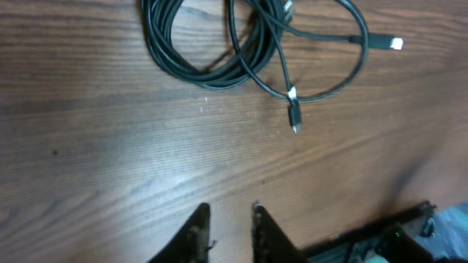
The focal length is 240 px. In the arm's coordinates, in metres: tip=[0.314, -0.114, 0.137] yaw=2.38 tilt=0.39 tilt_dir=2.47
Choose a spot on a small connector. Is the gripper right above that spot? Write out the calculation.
Small connector: at (381, 41)
Going straight down, the gripper lands at: (173, 108)
Offset right in the image ≈ 0.166 m
Offset up in the image ≈ 0.060 m
Image right, in the arm's axes = (cos(yaw), sin(yaw)) = (cos(2.38), sin(2.38)) = (-0.724, 0.690)
Image up, in the arm's axes = (-sin(yaw), cos(yaw)) = (-0.690, -0.724)
Move = offset right × image right + offset up × image up = 0.166 × (-0.724, 0.690) + 0.060 × (-0.690, -0.724) = (-0.162, 0.071) m
Goal = tip + move = (0.314, -0.114) + (-0.162, 0.071) = (0.152, -0.043) m
Distance to move = √((-0.162)² + 0.071²) = 0.177 m
Lined up (within 0.02 m)? 0.177 ≥ 0.02, so no
